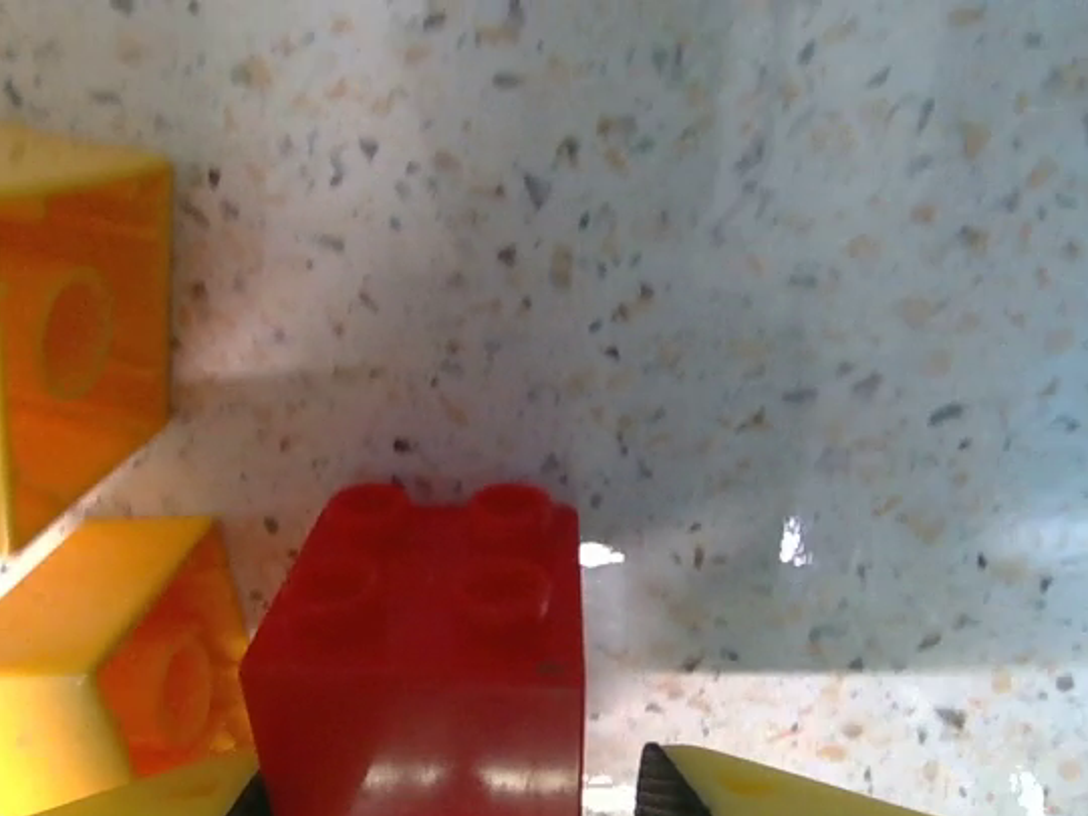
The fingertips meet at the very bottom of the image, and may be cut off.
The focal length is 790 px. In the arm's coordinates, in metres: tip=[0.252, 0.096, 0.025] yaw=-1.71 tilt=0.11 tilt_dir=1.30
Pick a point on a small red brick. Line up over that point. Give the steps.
Small red brick: pixel (430, 665)
Where the gripper would land: (466, 784)
Error right in the picture: about -0.002 m
Error up in the picture: about 0.025 m
Picture right, in the arm's axes = (cos(yaw), sin(yaw)) = (cos(-1.71), sin(-1.71)) = (-0.139, -0.990)
Picture up, in the arm's axes = (-sin(yaw), cos(yaw)) = (0.990, -0.139)
Move = error right * picture right + error up * picture up = -0.002 * (-0.139, -0.990) + 0.025 * (0.990, -0.139) = (0.025, -0.001) m
Target = tip + move = (0.252, 0.096) + (0.025, -0.001) = (0.277, 0.095) m
Distance to move = sqrt(0.025^2 + (-0.001)^2) = 0.025 m
Lined up already (within 0.02 m)? 0.025 >= 0.02, so no
